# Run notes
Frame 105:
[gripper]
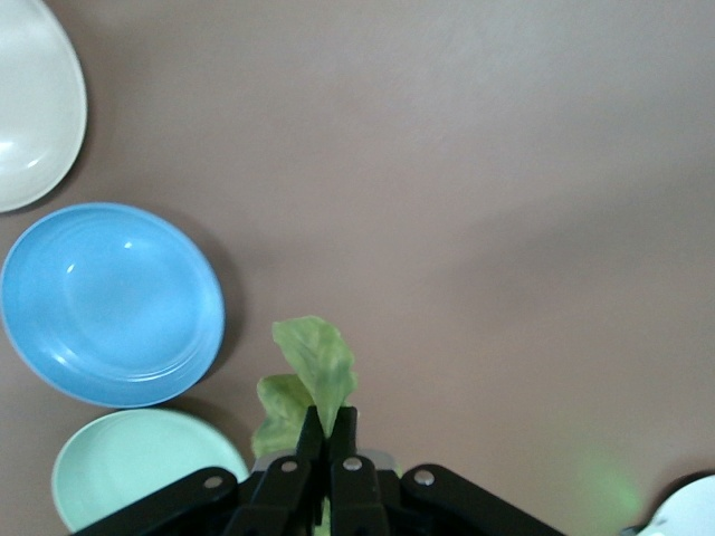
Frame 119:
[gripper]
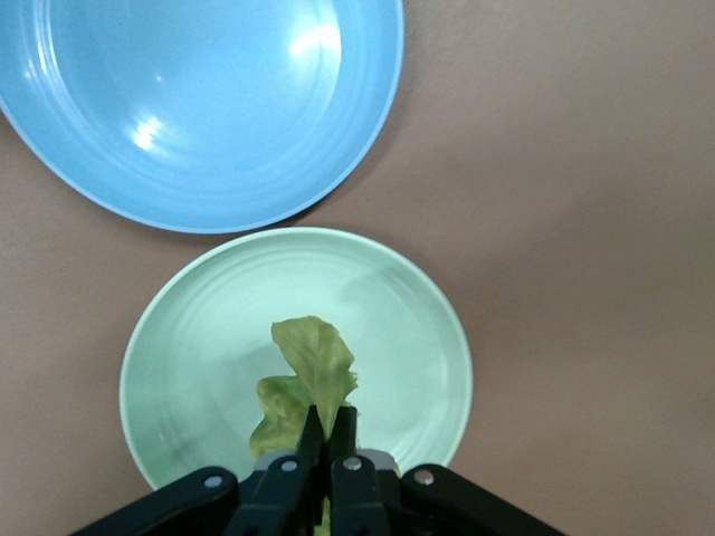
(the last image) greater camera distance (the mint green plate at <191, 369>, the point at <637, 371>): the point at <637, 371>
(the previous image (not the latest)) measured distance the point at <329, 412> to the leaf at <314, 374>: 16 mm
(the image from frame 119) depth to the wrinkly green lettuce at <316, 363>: 163 mm
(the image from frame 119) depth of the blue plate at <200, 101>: 223 mm
